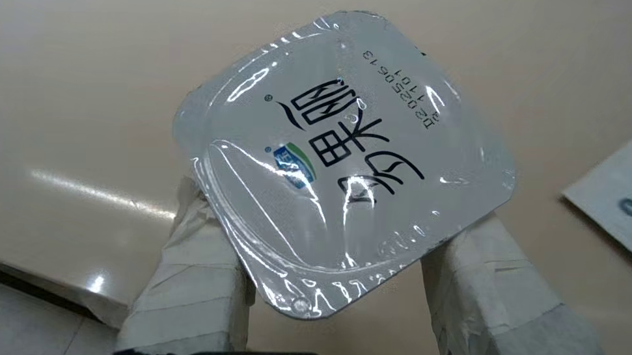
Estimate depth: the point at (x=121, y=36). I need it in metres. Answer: Around 0.293 m.
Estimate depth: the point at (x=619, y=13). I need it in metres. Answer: Around 0.311 m.
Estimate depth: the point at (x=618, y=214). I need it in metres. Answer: Around 0.230 m.
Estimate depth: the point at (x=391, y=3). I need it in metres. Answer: Around 0.313 m.
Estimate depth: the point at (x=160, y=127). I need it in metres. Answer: Around 0.255 m.
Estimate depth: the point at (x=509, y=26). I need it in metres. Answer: Around 0.303 m.
